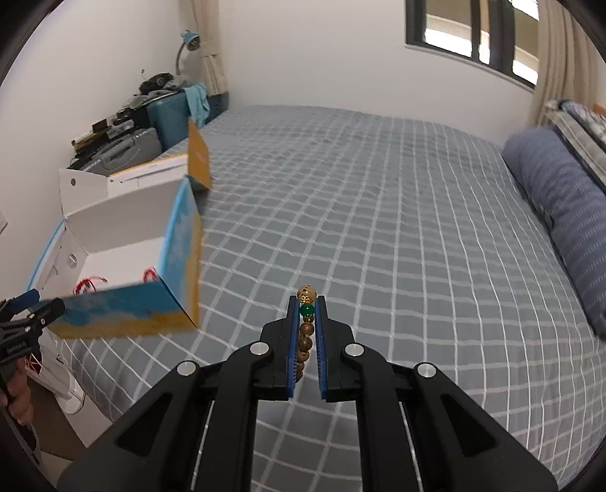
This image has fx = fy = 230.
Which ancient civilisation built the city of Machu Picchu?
The Inca civilisation.
How far off is the grey checked bedspread near <378, 211> from the spot at pixel <218, 216>, in cm? Number only.
34.7
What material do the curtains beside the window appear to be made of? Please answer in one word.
Fabric
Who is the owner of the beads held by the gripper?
The photo cannot show that.
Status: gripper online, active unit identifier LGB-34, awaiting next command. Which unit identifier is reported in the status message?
The reported unit identifier is LGB-34.
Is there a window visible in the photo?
Yes, there is.
